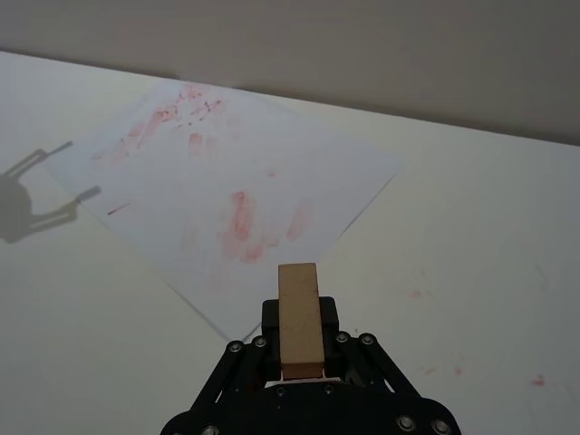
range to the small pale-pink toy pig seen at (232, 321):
small pale-pink toy pig not found
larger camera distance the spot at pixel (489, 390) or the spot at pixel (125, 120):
the spot at pixel (125, 120)
